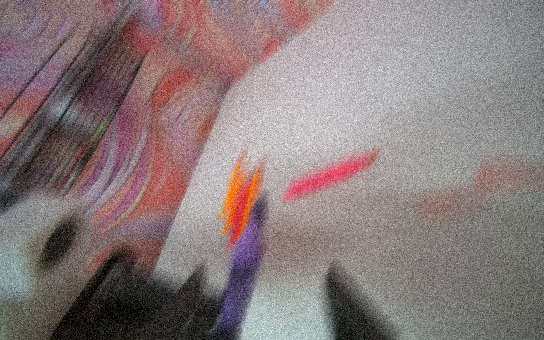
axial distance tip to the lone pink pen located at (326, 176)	140 mm
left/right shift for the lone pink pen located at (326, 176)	83 mm to the right
